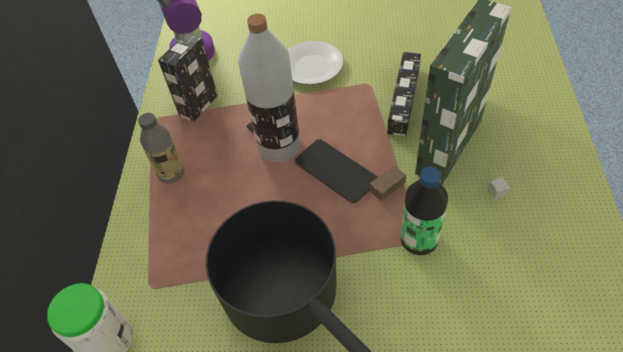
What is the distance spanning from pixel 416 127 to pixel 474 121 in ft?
0.397

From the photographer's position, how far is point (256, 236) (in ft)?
3.170

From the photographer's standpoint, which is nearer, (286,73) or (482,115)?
(286,73)

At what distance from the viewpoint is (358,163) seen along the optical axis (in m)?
1.080

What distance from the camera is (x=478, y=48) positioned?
0.848 m

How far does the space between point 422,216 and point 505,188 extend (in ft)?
0.750

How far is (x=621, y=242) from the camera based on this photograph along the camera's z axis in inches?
37.13

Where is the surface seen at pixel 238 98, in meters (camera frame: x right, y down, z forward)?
(-0.160, -0.170, 1.211)

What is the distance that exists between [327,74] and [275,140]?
0.866ft

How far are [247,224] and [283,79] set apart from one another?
0.252 meters

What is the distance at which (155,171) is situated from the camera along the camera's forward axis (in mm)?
1059

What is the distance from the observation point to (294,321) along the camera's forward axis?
2.677ft

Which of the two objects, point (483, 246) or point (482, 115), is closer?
point (483, 246)

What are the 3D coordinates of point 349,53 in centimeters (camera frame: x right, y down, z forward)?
(8.7, -28.4, 127.4)

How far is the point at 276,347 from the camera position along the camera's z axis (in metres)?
0.875

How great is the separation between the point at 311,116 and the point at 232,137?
172 millimetres

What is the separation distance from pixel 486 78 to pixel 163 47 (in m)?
0.768

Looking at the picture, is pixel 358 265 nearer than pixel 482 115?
Yes

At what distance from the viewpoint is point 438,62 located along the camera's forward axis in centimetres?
83.6

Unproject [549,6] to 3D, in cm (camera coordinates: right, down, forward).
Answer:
(112.4, -80.1, 261.4)

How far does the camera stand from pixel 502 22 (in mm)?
892
